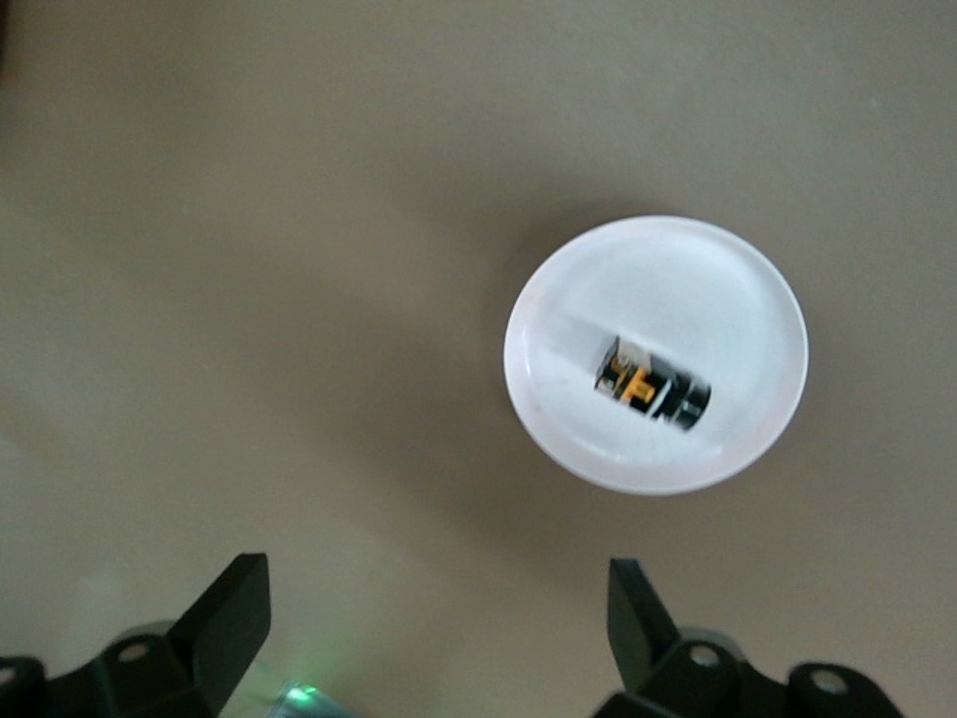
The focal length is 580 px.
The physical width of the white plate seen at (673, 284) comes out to 18.5 cm.
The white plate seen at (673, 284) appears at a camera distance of 35.8 cm.
